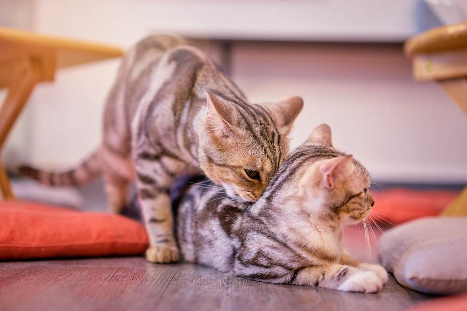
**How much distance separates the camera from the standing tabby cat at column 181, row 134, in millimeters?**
1000 millimeters.

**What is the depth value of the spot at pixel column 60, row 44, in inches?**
45.5 inches.

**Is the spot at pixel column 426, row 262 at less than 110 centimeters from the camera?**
Yes.

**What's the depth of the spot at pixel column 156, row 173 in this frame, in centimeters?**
102.7 centimeters.

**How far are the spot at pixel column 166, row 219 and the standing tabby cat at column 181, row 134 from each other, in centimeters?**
12.9 centimeters.

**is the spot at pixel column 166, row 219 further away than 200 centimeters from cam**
No.

